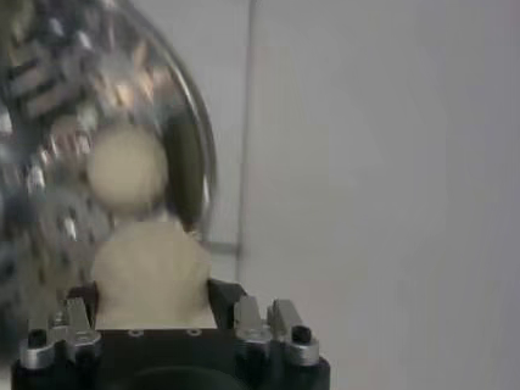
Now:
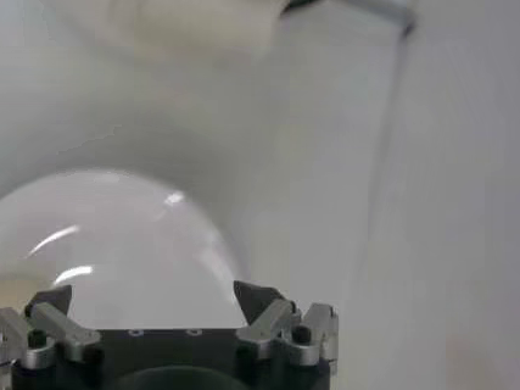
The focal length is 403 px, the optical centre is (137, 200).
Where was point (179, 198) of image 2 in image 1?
out of view
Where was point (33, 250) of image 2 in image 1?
out of view
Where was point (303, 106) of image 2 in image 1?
hidden
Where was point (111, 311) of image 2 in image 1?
out of view
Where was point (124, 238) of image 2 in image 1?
out of view
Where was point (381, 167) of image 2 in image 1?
hidden
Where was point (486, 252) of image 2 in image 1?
out of view
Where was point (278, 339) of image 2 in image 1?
on the gripper
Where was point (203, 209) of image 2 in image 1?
out of view
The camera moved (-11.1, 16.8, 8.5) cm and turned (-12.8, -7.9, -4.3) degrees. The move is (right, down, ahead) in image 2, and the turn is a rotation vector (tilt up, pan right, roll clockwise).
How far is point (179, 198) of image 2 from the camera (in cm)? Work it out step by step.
Same point in image 1: out of view, so can't triangulate
Depth: about 39.4 cm
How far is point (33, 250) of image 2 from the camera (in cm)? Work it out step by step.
Same point in image 1: out of view, so can't triangulate
Depth: about 38.0 cm
